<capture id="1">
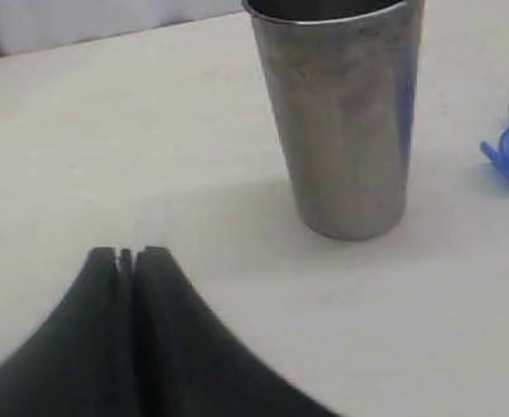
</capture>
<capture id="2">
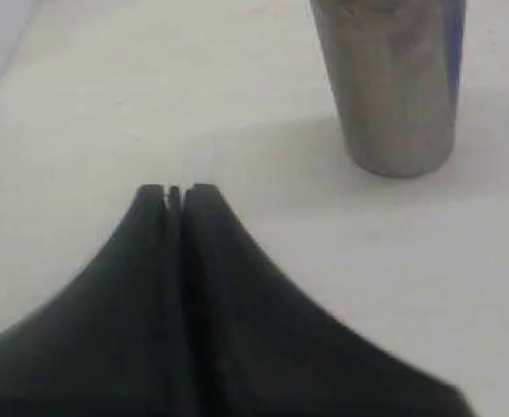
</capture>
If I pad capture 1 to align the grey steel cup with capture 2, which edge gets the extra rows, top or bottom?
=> Bottom
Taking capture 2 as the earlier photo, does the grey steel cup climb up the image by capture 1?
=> No
